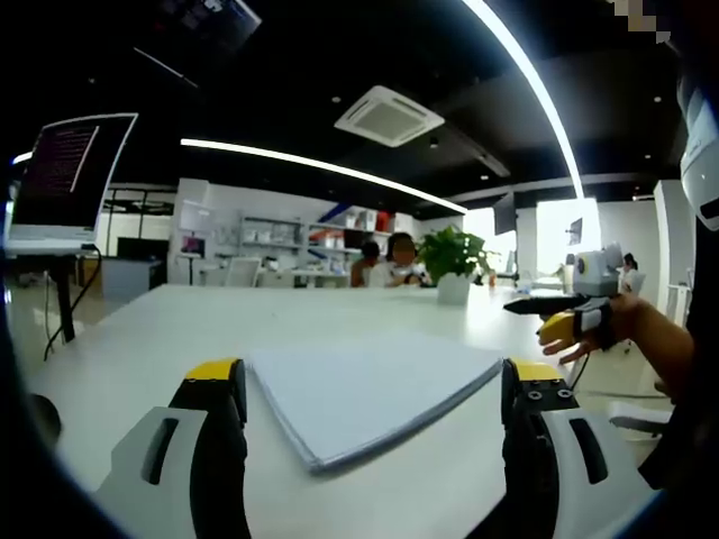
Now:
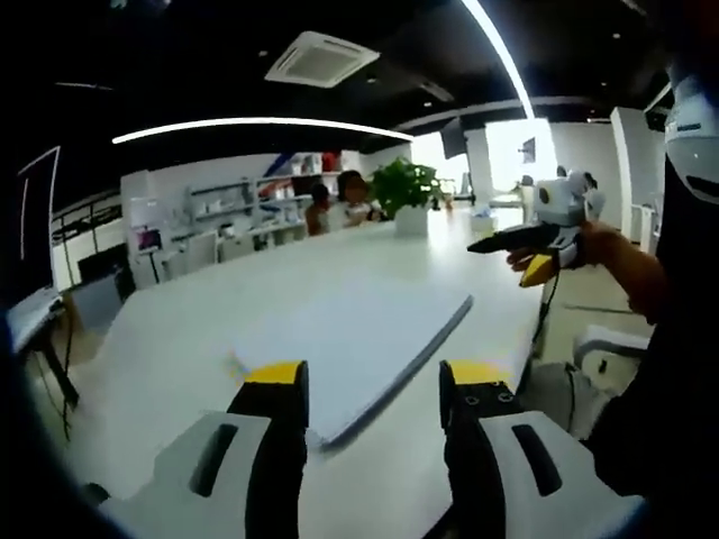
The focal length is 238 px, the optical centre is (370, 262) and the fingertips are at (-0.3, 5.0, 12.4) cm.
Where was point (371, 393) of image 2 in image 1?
[377, 433]
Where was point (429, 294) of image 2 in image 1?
[460, 353]
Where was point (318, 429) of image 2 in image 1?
[315, 450]
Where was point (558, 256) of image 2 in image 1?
[581, 318]
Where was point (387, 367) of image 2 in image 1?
[402, 411]
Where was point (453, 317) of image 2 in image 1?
[481, 376]
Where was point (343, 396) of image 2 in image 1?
[350, 427]
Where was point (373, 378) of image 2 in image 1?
[382, 420]
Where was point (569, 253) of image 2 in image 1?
[593, 317]
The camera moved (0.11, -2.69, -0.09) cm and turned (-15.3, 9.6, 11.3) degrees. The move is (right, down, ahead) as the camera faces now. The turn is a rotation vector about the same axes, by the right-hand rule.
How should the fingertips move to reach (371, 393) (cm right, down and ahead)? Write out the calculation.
In image 1: (377, 433)
Lens distortion: too large to triangulate
Depth ≈ 18.0 cm
Right of the camera ≈ 0.0 cm
Down from the camera ≈ 11.1 cm
From the fingertips = (right, down, depth) - fingertips = (0.0, 11.1, 18.0) - (-0.3, 5.0, 12.4) = (0.3, 6.1, 5.6) cm
Between the fingers? no
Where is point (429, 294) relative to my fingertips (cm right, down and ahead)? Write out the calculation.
In image 1: (460, 353)
Lens distortion: too large to triangulate
Depth ≈ 36.5 cm
Right of the camera ≈ 9.3 cm
Down from the camera ≈ 5.1 cm
From the fingertips = (right, down, depth) - fingertips = (9.3, 5.1, 36.5) - (-0.3, 5.0, 12.4) = (9.6, 0.1, 24.1) cm
Between the fingers? no
